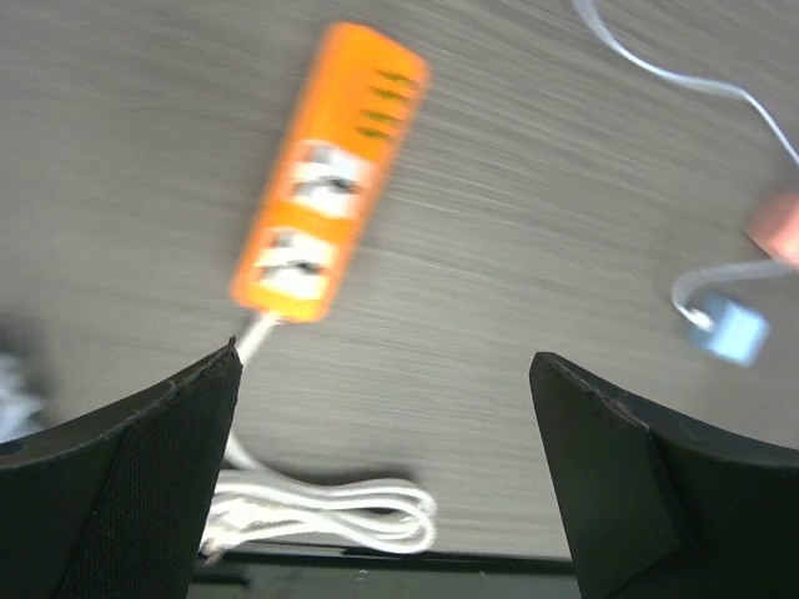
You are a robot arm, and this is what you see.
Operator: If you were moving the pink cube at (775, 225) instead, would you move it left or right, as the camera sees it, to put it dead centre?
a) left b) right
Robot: a) left
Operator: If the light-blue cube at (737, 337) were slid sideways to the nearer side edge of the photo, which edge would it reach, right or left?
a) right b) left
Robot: a) right
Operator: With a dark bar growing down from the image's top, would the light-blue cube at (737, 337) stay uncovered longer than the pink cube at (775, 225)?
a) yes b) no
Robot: a) yes
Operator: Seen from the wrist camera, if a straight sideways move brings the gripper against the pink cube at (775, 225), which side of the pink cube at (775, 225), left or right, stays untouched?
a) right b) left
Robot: a) right
